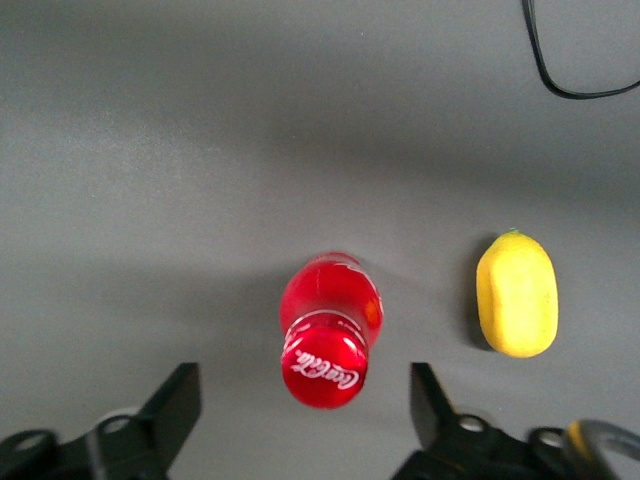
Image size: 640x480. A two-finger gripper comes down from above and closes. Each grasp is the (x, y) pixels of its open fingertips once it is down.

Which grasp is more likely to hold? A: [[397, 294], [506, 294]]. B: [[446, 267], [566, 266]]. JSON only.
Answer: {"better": "B", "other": "finger_hits_object"}

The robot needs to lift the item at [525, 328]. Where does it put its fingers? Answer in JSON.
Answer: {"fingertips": [[452, 296], [561, 290]]}

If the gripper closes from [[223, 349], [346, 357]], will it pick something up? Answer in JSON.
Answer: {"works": false, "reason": "finger_hits_object"}

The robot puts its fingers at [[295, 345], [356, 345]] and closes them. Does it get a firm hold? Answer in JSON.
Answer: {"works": false, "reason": "too_narrow"}

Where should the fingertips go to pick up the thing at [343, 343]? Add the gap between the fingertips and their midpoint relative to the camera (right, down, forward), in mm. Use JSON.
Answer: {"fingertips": [[264, 342], [387, 348]], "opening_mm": 53, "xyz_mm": [1, 45, 165]}

